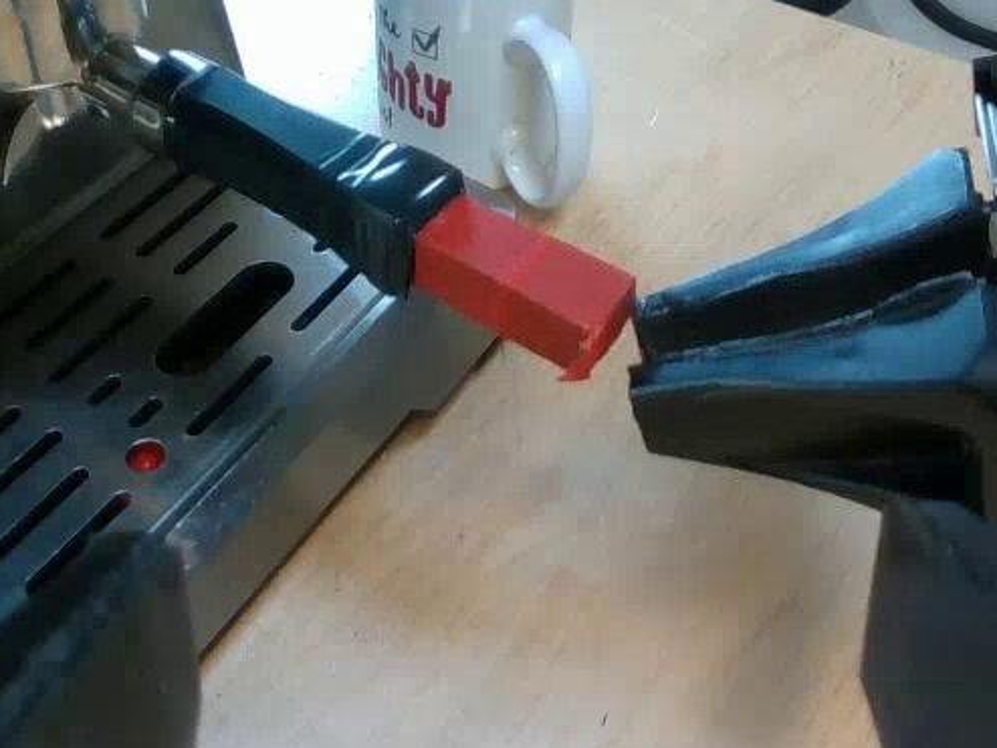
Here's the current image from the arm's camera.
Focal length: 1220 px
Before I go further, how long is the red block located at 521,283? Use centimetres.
I'd say 4.8 centimeters.
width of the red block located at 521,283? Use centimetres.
That'd be about 2.5 centimeters.
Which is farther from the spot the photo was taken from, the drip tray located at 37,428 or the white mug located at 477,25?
The white mug, by depth.
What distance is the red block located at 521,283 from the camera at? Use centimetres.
Looks like 25.6 centimeters.
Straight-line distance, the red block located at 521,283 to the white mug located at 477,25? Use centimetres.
Around 22.6 centimeters, point to point.
